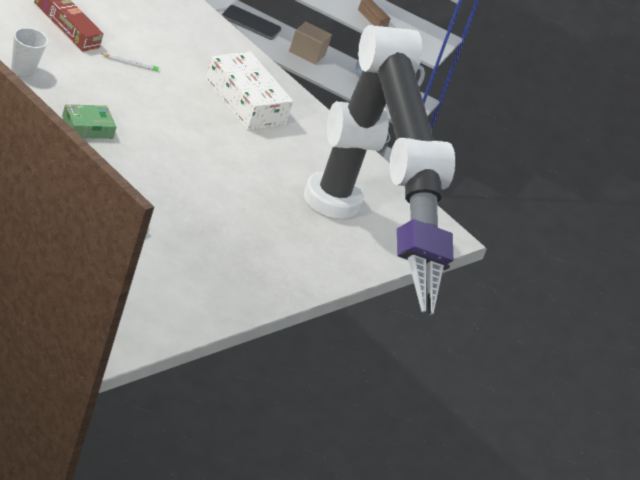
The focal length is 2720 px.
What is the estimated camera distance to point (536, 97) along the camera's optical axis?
7.128 m

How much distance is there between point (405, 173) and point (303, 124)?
2.092 ft

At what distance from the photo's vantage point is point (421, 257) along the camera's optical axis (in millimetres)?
4809

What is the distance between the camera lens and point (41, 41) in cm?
532.3

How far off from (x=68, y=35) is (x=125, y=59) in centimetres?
12.8

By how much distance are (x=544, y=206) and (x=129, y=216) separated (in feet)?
8.022

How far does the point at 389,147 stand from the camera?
22.133 ft

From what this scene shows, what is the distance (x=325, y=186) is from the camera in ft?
17.145

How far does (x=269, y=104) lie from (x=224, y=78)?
0.394 ft

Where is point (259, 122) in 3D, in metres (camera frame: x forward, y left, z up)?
(5.393, 0.120, 0.233)

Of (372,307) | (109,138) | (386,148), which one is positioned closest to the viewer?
(109,138)

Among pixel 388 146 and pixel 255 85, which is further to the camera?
pixel 388 146

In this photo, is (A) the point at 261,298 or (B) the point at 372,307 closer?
(A) the point at 261,298

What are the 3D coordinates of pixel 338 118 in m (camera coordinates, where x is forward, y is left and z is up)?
(5.135, -0.035, 0.230)

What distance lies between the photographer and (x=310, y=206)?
17.182 feet

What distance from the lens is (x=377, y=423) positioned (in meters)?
5.875

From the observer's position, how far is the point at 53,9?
5493mm
